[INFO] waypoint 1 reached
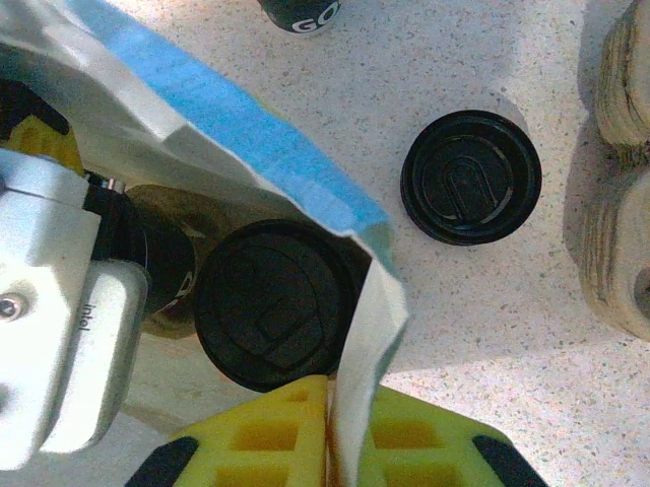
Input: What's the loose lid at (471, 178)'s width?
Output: 9.2 cm
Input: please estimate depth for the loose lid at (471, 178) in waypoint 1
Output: 27.9 cm
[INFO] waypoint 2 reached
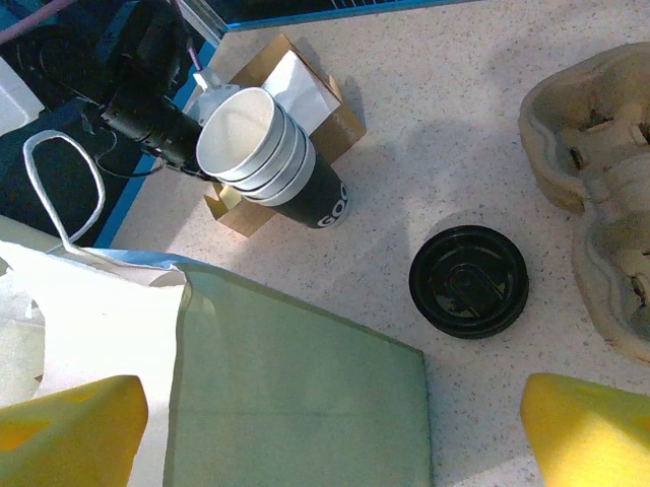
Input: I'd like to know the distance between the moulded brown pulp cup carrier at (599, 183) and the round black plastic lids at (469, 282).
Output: 11.8 cm
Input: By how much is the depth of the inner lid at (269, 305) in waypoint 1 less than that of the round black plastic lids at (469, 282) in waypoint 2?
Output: 13.4 cm
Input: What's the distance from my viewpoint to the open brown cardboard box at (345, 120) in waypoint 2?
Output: 46.3 cm
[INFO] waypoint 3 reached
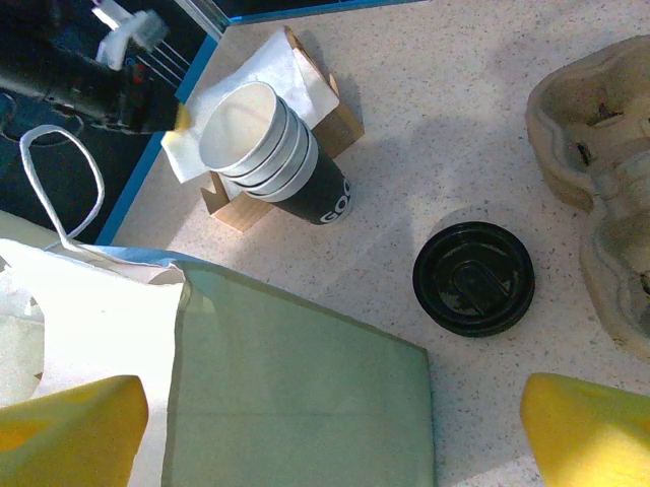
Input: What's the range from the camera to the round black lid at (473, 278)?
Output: 32.3 cm
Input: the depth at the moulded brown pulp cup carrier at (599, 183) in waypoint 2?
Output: 25.4 cm
